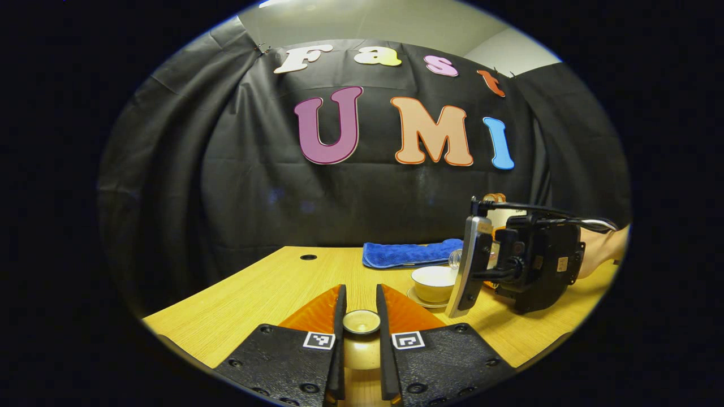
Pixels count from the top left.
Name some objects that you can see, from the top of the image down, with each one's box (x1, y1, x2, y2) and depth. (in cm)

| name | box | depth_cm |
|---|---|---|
| colorful wall letter | [294, 86, 363, 164] | 59.5 |
| colorful wall letter | [391, 97, 473, 166] | 55.5 |
| colorful wall letter | [482, 117, 514, 170] | 58.6 |
| blue towel | [363, 239, 463, 269] | 43.7 |
| white bowl | [411, 266, 456, 302] | 21.8 |

